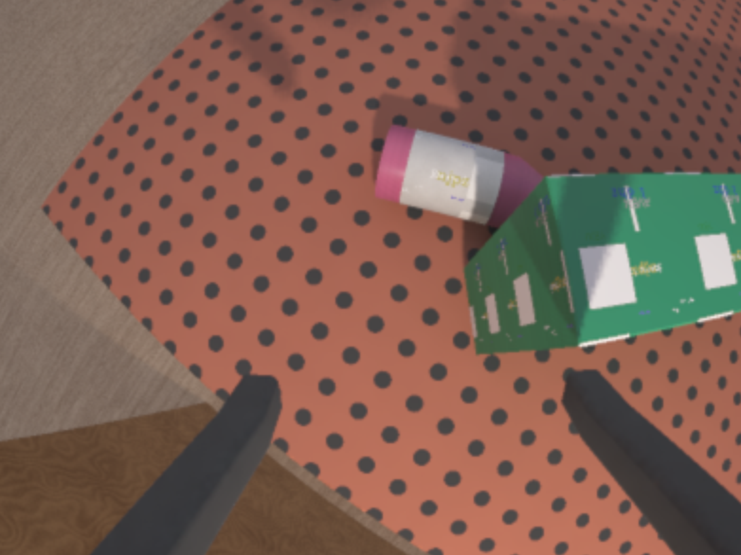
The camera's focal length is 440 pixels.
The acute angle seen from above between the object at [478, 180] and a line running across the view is 14 deg.
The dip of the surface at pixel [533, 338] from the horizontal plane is 90 deg.
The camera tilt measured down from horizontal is 79 deg.
